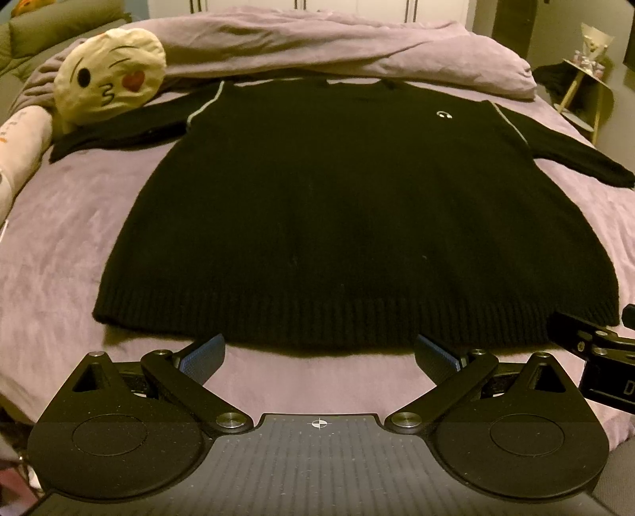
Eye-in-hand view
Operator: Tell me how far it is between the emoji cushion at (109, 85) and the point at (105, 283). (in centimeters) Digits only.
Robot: 60.6
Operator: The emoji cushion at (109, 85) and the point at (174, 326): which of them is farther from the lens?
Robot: emoji cushion at (109, 85)
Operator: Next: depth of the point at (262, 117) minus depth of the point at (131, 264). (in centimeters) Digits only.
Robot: 19.7
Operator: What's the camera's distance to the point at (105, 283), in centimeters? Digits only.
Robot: 22.1
